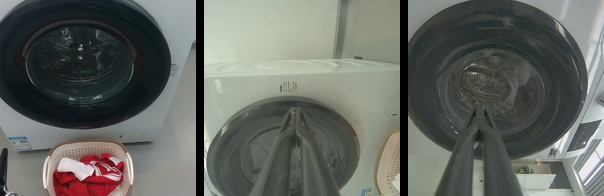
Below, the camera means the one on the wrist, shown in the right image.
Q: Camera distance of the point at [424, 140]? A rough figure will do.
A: Approximately 48 cm.
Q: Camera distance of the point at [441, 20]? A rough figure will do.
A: Approximately 26 cm.
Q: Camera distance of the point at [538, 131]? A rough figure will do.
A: Approximately 44 cm.
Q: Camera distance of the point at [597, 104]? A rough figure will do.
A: Approximately 45 cm.
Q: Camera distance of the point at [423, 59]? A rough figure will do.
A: Approximately 29 cm.
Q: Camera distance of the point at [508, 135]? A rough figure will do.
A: Approximately 47 cm.
